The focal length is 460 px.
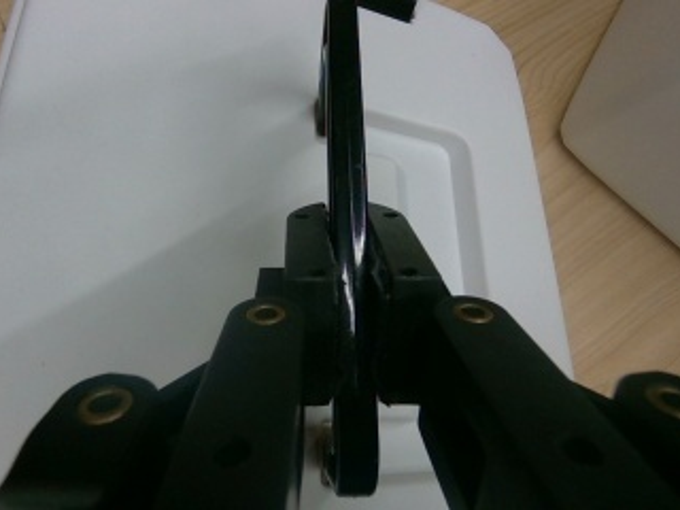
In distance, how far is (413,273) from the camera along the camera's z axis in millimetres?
88

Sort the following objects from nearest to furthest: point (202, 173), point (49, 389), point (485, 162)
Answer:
point (49, 389)
point (202, 173)
point (485, 162)

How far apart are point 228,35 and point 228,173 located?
6.4 cm

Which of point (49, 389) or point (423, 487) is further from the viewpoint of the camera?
point (423, 487)

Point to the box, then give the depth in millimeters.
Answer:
(678, 128), 206 millimeters

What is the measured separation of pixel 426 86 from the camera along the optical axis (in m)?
0.231

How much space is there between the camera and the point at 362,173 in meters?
0.103

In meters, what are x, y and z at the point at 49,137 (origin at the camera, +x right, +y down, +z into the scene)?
(-0.108, -0.044, 0.164)

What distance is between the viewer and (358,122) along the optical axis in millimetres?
105

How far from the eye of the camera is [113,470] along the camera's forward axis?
0.049m

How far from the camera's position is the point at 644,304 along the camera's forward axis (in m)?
0.256

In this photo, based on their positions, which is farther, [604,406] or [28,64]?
[28,64]

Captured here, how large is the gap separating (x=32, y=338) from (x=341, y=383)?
4.80 inches

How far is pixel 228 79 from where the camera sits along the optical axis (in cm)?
19.5

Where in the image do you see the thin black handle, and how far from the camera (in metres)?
(345, 137), 0.104 metres

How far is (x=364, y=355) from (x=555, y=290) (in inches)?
6.92

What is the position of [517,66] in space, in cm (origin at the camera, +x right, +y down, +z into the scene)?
(9.7, -10.3, 25.8)

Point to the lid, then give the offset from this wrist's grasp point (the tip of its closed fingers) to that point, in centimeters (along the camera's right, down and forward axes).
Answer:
[126,192], offset (-8.0, -1.9, 6.4)

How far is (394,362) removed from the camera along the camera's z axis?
3.42 inches

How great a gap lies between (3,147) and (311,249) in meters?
0.138
